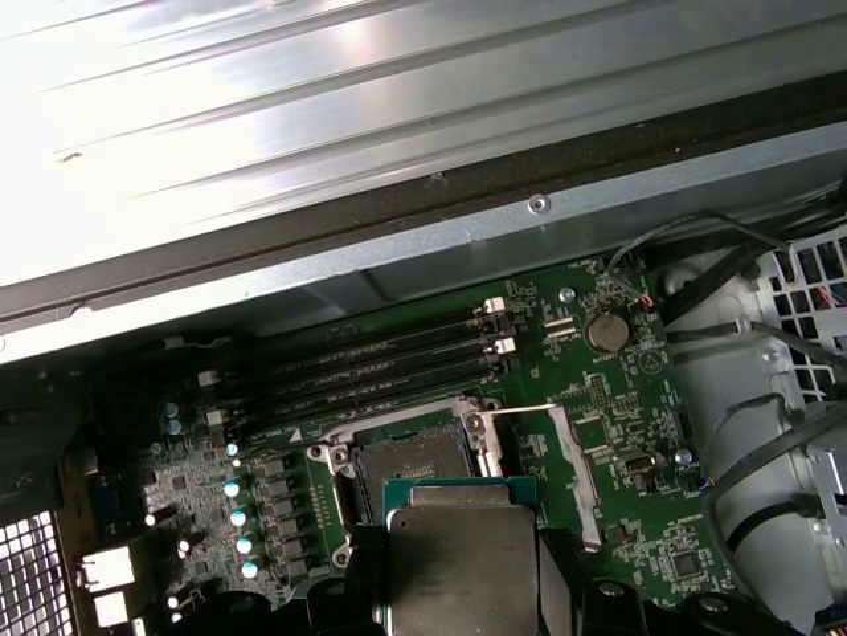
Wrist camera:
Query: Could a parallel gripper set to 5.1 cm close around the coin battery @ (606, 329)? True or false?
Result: True
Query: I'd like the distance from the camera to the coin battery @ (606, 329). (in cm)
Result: 26.6 cm
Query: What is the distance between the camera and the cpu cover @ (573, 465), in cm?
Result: 26.6 cm
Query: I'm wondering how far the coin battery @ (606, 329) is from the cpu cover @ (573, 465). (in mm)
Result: 71 mm
